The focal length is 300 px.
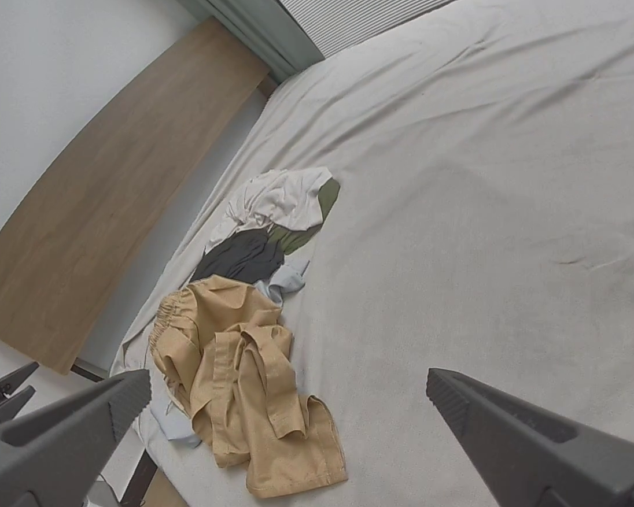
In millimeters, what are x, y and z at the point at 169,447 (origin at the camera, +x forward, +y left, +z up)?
(460, 259, -361)

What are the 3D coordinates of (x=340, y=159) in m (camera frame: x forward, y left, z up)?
(0.624, -0.052, 0.200)

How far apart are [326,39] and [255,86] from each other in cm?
38.7

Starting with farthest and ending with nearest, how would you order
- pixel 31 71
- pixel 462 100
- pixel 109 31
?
pixel 109 31 > pixel 31 71 > pixel 462 100

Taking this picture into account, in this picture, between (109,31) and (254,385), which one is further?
(109,31)

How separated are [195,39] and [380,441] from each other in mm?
1425

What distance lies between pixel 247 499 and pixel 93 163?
3.184ft

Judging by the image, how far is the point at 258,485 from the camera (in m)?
0.292

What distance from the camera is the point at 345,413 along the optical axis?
0.339 meters

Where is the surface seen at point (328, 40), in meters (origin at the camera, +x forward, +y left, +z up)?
(1.130, -0.067, 0.931)

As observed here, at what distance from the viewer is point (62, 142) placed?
736mm

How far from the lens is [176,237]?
40.33 inches

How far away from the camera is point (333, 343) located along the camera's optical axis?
40.4 cm

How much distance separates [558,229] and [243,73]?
1.318 metres

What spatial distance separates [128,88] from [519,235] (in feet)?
3.863

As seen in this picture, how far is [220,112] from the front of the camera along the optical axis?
1.090 m

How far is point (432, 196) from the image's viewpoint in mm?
425

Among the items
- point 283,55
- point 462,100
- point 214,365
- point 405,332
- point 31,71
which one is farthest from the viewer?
point 283,55

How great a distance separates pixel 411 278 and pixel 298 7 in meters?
1.272

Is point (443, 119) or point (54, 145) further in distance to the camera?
point (54, 145)

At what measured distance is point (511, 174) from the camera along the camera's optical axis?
14.01 inches

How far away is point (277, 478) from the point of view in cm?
30.3
